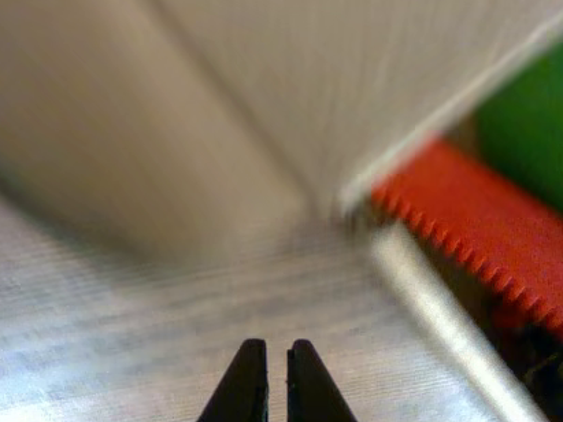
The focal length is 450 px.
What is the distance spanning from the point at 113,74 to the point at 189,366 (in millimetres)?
104

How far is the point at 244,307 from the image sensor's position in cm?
15.8

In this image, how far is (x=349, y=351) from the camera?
0.167 m

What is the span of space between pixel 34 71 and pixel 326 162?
9.3 centimetres

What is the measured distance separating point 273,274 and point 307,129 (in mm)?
51

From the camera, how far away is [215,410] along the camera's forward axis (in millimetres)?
64

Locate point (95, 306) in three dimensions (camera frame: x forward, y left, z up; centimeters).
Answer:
(15.3, 6.4, -3.3)

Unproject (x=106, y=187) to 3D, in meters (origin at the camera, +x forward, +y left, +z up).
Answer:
(0.143, 0.056, 0.008)

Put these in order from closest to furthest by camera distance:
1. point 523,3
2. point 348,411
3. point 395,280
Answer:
point 348,411 → point 523,3 → point 395,280

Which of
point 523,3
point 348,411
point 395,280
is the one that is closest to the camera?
point 348,411

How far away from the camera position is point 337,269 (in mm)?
158

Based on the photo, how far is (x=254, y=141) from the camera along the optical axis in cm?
14.3

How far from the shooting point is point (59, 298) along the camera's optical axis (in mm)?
151

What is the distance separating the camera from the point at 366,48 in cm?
13.7

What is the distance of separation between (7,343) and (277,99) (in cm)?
12.4

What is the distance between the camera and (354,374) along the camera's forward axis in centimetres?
17.0

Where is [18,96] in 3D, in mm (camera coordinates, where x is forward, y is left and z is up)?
(133, 79, 34)

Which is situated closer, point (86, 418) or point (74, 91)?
point (74, 91)

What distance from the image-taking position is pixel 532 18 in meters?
0.133

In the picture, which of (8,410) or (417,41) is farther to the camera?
(8,410)

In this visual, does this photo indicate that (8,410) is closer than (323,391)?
No

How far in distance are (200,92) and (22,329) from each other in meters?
0.102

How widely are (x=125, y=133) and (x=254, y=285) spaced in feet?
0.217
